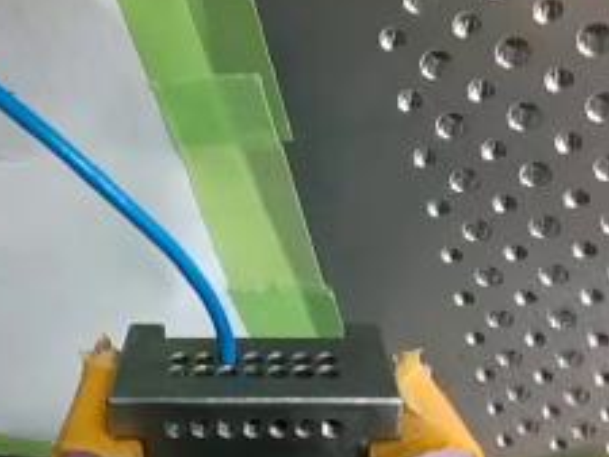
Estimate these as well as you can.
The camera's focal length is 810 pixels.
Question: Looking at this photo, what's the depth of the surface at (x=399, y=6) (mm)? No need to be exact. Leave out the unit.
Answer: 222

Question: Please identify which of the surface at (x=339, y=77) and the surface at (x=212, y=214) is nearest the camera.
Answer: surface at (x=339, y=77)

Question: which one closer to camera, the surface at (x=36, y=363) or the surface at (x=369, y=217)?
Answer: surface at (x=369, y=217)

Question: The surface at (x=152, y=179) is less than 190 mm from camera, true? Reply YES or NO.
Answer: NO

